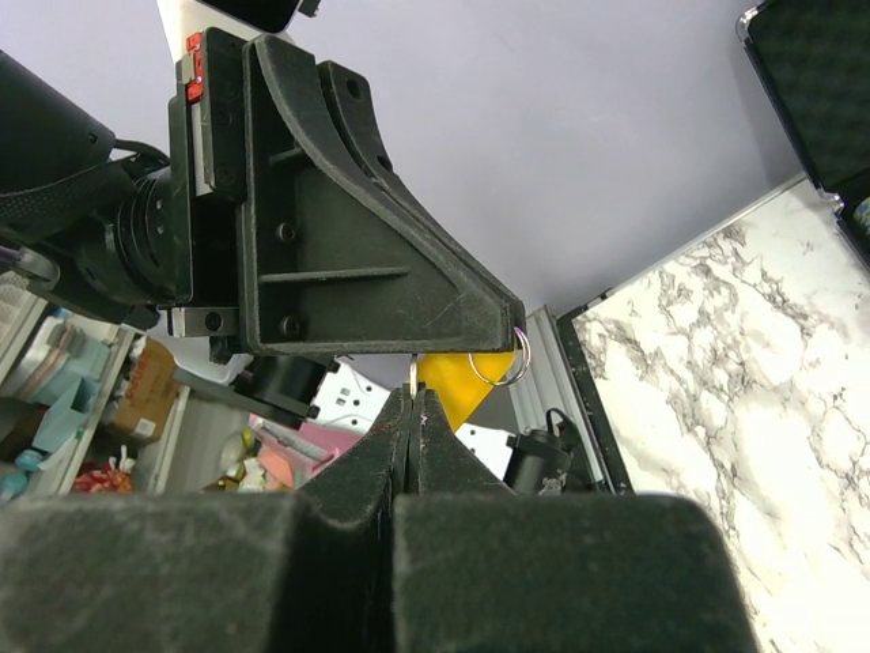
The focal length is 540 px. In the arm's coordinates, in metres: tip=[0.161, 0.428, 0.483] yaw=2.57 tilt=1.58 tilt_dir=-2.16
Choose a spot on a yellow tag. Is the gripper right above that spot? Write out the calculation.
Yellow tag: pixel (445, 373)
Where the gripper would land: (805, 648)
Offset right in the picture ~ 0.006 m (as if seen from straight overhead; perspective puts the point's pixel left of the landing spot)
Offset up in the picture ~ 0.009 m
Picture right, in the arm's axes = (cos(yaw), sin(yaw)) = (cos(2.57), sin(2.57)) = (-0.841, 0.541)
Picture up, in the arm's axes = (-sin(yaw), cos(yaw)) = (-0.541, -0.841)
Move = offset right * picture right + offset up * picture up = 0.006 * (-0.841, 0.541) + 0.009 * (-0.541, -0.841) = (-0.010, -0.004) m
New position = tip + move = (0.161, 0.428) + (-0.010, -0.004) = (0.151, 0.424) m
Length of the move = sqrt((-0.010)**2 + (-0.004)**2) = 0.011 m
Lined up (within 0.02 m)? 0.011 < 0.02, so yes
